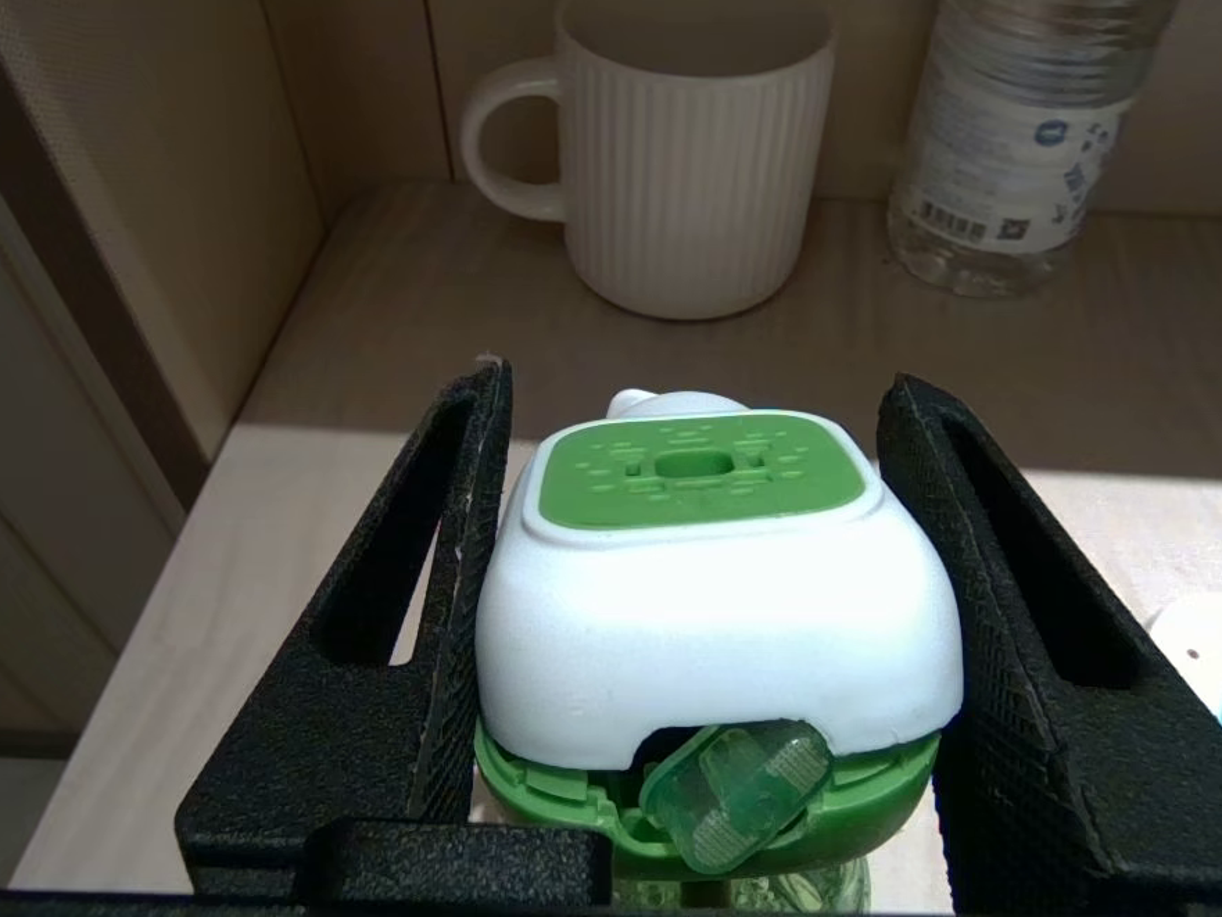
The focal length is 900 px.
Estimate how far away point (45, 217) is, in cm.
21.5
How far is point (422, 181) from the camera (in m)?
0.39
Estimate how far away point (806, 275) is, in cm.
35.5
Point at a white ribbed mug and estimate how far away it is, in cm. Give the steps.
Position in the image: (696, 225)
Edge pixels: (469, 99), (814, 163)
Span in pixels = sqrt((814 - 469)^2 + (163 - 99)^2) = 351 px
True span: about 11.8 cm
Depth = focal length * true span / span in pixels = 900 * 11.8 / 351 = 30.3 cm
